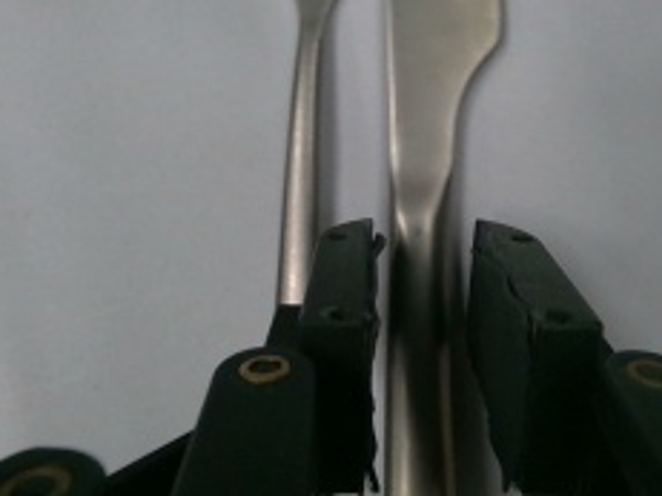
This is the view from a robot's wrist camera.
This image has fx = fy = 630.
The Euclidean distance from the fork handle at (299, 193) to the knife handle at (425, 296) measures 3.1 cm.
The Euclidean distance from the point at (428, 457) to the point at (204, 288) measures 5.3 cm.
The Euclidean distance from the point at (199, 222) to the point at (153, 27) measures 4.0 cm.
